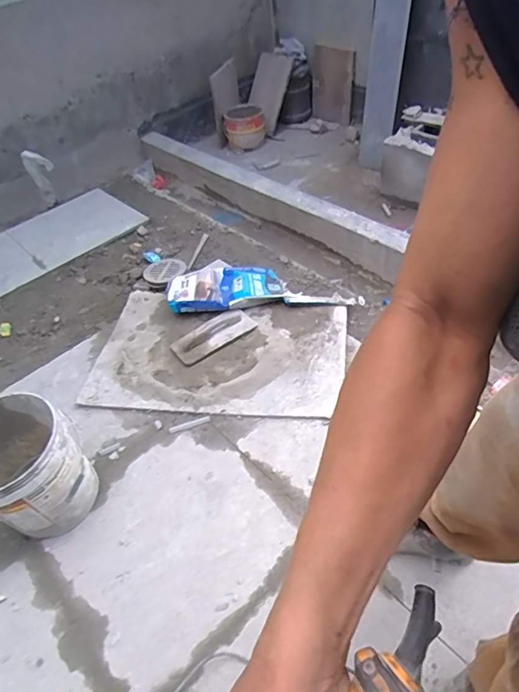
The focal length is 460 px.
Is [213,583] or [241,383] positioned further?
[241,383]

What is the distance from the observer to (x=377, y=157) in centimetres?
262.1

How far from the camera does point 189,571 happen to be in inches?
44.56

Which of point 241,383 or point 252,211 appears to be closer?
point 241,383

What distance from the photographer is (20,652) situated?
1.040 meters

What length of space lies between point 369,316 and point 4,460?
51.80 inches

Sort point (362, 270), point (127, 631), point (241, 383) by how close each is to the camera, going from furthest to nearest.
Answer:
1. point (362, 270)
2. point (241, 383)
3. point (127, 631)

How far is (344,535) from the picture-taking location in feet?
0.844

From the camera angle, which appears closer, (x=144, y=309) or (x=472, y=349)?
(x=472, y=349)

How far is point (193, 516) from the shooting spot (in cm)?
124.1

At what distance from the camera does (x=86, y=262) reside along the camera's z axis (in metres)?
2.154

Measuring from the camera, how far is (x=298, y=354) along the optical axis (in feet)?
5.208

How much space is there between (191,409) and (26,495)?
0.553 metres

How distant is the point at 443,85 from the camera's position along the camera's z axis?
2.207 meters

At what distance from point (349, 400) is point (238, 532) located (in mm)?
1009

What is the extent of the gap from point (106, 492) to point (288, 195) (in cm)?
169.6

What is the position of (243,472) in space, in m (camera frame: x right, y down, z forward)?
(-0.047, 0.366, 1.319)

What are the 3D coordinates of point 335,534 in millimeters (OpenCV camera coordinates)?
(42, 106, 258)

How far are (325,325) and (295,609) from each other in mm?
1477

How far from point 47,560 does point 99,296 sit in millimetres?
1119

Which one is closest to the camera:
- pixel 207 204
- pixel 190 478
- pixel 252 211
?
pixel 190 478

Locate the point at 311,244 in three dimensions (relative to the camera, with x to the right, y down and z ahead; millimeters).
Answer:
(269, -527, 2399)

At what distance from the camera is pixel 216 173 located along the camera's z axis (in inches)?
102.13
